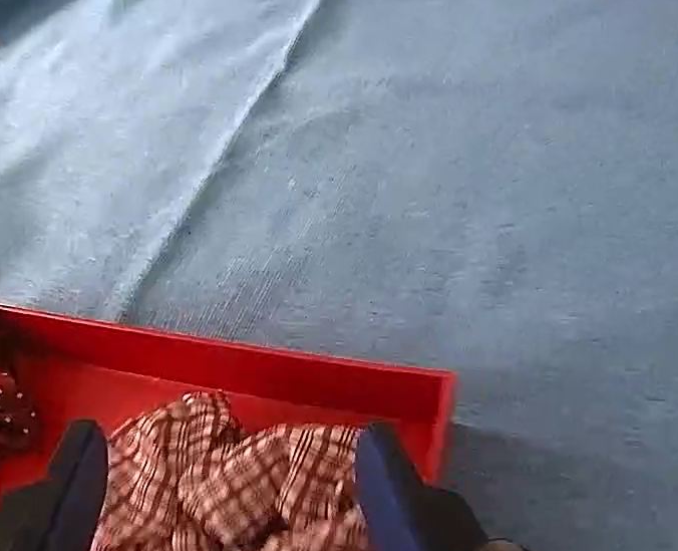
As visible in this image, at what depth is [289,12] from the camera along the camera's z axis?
0.333 meters

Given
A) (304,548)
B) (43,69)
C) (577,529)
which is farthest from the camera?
(43,69)

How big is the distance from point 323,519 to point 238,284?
0.376 ft

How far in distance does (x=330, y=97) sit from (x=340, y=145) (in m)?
0.033

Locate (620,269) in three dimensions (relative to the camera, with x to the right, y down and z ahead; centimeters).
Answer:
(10.1, -0.2, 20.3)

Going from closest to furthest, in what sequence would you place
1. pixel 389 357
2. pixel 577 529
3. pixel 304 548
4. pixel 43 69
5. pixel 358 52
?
pixel 304 548 < pixel 577 529 < pixel 389 357 < pixel 358 52 < pixel 43 69

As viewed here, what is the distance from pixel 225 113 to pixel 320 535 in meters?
0.218

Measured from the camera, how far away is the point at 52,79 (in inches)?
14.48

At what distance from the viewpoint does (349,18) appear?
0.321 metres

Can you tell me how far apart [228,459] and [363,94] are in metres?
0.189

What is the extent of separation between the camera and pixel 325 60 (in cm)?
30.4

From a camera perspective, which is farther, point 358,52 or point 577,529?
point 358,52

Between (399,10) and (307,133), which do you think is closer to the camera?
(307,133)

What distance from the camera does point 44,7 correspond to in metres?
0.421

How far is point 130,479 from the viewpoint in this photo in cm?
15.6

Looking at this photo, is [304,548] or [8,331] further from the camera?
[8,331]

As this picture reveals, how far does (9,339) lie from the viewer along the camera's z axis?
0.214m

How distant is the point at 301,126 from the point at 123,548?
0.649ft

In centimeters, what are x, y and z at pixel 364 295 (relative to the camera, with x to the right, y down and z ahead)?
(0.9, 0.7, 22.1)

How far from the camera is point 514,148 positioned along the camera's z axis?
0.244 m

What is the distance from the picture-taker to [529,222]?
223 millimetres

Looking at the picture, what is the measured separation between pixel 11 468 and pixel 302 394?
11.5 cm

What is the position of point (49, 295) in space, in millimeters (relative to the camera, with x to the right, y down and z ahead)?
(-128, 9, 252)
